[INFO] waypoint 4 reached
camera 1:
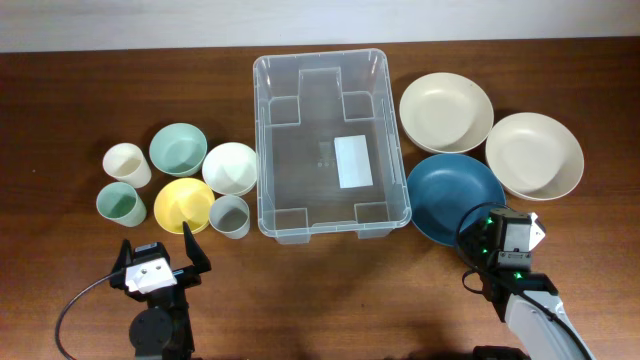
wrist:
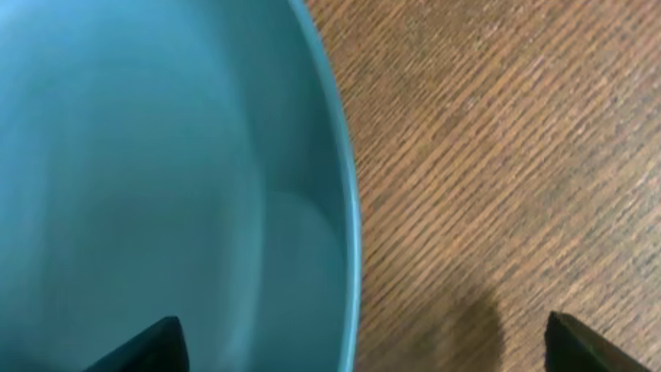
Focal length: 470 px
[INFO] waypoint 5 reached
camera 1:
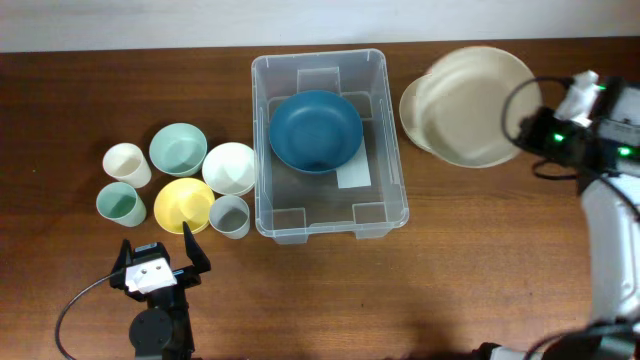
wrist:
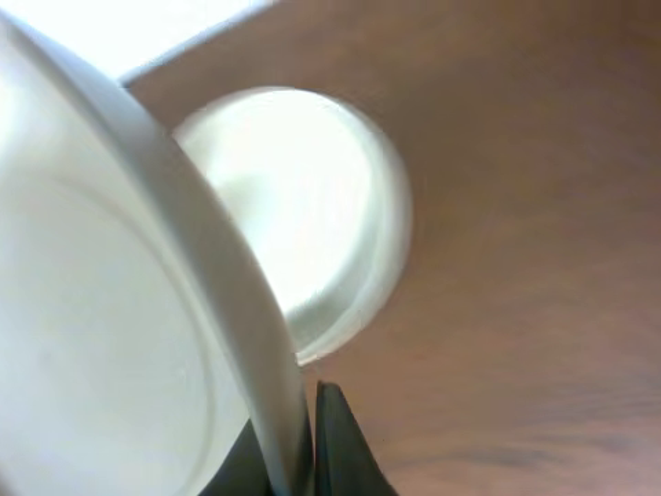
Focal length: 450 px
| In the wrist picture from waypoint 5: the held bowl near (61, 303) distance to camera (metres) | 0.119 |
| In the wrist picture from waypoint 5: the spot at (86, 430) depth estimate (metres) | 0.127 |
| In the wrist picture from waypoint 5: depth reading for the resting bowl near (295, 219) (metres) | 0.351 |
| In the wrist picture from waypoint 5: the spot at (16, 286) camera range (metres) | 0.121 |
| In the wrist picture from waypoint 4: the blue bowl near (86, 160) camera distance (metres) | 0.155 |
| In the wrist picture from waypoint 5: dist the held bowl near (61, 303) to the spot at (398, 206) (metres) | 0.248 |
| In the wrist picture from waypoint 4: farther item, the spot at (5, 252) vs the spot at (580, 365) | spot at (5, 252) |
